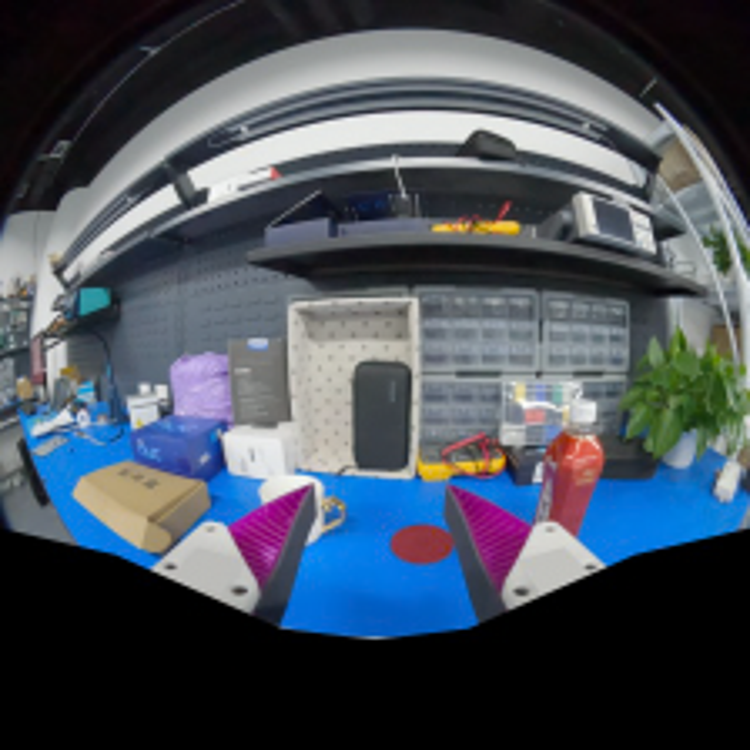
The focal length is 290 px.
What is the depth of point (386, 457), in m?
0.56
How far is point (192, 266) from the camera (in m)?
0.88
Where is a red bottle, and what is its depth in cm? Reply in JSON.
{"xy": [574, 473], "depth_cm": 21.3}
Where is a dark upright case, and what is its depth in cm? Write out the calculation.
Pixel: (380, 416)
Endpoints: (353, 415), (410, 415)
Size in the image = 410 − 353 = 57 px
Real size ≈ 10.9 cm
Depth = focal length × real size / size in the image = 290 × 10.9 / 57 = 55.5 cm
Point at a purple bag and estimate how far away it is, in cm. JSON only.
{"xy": [202, 386], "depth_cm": 62.4}
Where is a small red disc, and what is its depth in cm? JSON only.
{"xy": [420, 540], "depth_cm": 36.0}
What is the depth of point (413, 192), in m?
0.65
